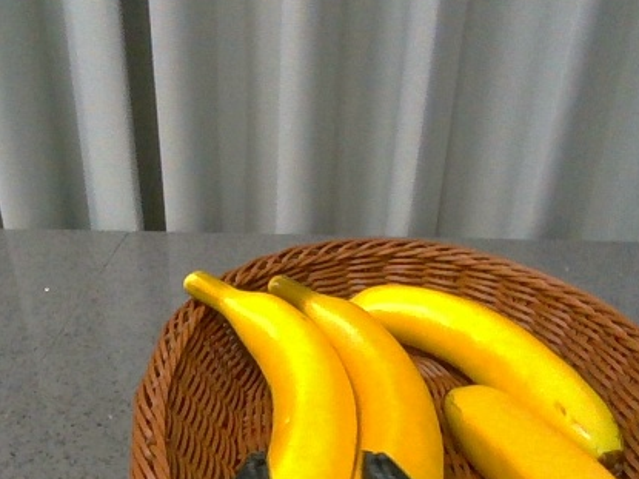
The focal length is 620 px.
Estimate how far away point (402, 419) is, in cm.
28.0
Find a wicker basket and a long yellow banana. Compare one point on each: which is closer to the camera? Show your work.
Wicker basket: pixel (204, 398), depth: about 32.1 cm
Long yellow banana: pixel (447, 325), depth: about 37.0 cm
Compare the depths: 32.1 < 37.0
Answer: wicker basket
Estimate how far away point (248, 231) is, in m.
0.664
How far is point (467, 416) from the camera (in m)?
0.302
